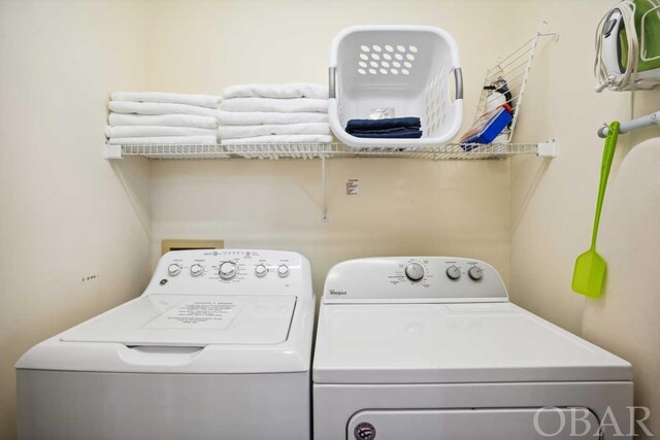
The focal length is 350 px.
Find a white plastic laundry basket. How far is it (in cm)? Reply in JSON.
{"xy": [396, 81], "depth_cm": 123.8}
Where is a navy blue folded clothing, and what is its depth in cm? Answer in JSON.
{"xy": [383, 125], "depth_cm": 106.1}
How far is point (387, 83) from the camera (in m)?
1.25
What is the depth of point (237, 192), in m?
1.37
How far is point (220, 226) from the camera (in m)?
1.37
